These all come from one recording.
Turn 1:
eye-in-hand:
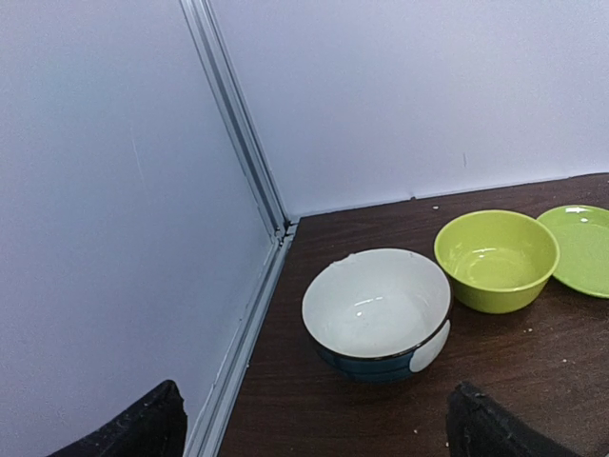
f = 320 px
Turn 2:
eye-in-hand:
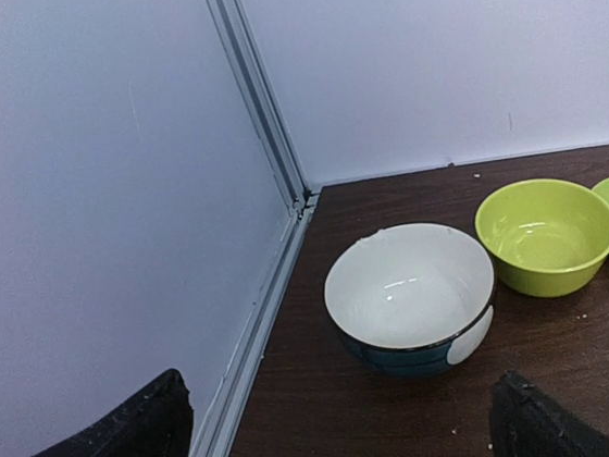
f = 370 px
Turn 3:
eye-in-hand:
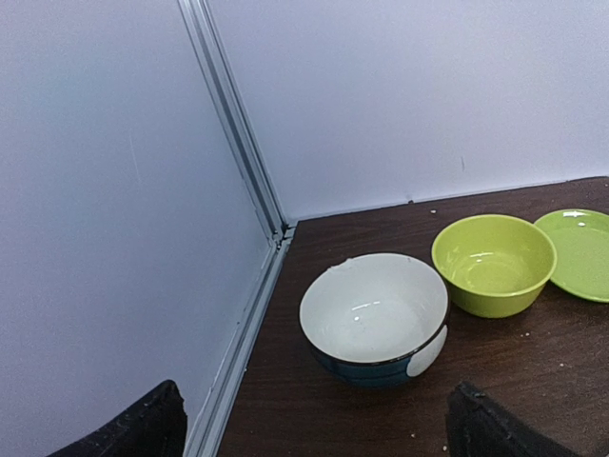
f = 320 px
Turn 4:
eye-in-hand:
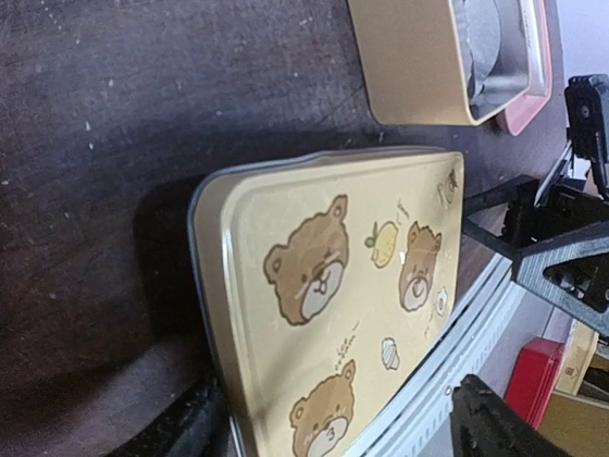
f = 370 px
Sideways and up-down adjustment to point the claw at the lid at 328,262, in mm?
Left by 4mm, up by 25mm.
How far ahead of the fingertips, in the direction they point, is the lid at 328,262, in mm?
31mm.
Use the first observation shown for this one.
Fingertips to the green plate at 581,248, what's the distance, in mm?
333mm.
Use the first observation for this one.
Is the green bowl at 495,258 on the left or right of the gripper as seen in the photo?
Right.
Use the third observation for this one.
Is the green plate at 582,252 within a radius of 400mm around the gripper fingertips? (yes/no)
Yes.
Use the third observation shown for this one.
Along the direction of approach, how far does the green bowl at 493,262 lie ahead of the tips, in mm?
188mm.
